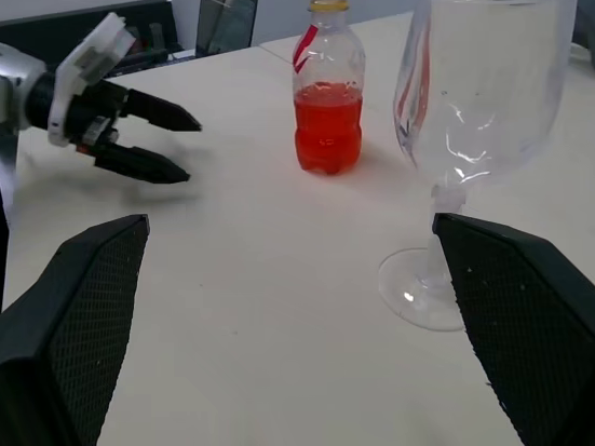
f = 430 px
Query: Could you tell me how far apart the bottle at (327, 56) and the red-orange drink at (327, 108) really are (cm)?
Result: 4.2
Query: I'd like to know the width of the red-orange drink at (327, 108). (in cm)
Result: 5.4
